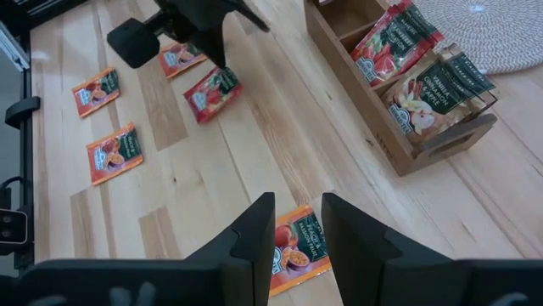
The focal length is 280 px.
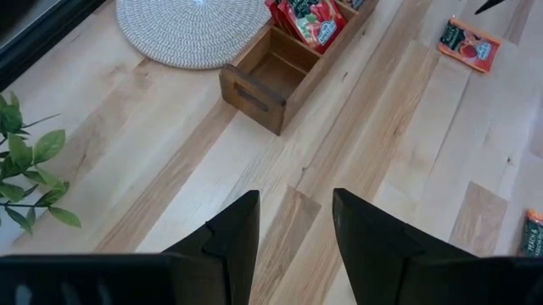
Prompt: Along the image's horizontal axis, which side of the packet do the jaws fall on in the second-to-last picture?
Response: right

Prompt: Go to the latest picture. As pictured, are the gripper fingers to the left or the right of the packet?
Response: left

